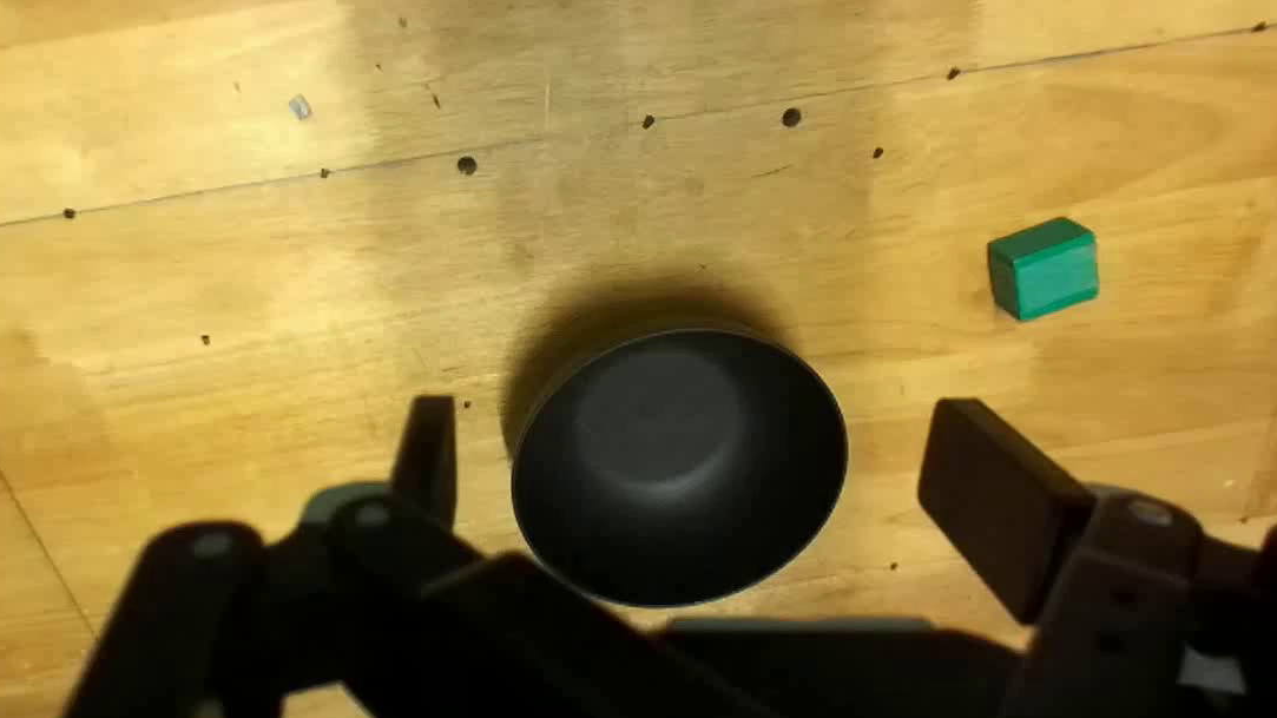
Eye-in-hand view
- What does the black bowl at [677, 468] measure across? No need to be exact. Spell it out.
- seventeen centimetres
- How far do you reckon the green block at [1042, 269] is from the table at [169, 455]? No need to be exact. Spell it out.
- forty-seven centimetres
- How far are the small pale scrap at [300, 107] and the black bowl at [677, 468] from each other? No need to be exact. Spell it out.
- twenty-eight centimetres
